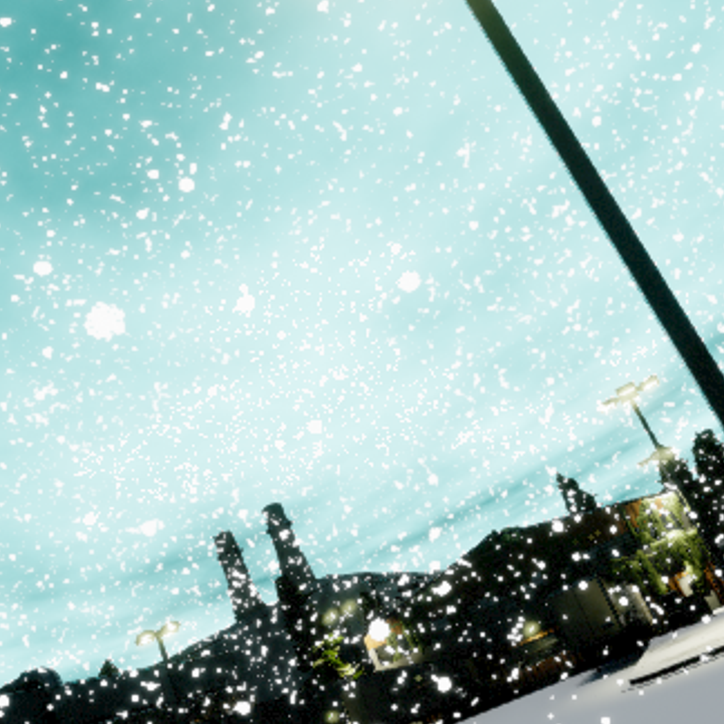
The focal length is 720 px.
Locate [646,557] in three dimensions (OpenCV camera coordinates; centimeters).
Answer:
(1822, 1283, 4418)

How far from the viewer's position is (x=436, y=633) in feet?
160

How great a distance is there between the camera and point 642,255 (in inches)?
231

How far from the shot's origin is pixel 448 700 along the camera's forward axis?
3965 cm

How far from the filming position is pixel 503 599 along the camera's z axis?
47.5 metres

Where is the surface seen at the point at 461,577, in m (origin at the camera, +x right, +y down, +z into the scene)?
(7.11, 15.75, 49.08)

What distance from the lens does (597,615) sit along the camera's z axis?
3084 centimetres

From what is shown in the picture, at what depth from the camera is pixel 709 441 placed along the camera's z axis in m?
75.3

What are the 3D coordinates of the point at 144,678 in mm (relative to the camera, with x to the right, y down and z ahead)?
(-13590, 19923, 41670)

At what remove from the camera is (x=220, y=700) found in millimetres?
46336

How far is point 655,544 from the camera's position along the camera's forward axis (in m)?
44.2

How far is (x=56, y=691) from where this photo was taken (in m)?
34.7
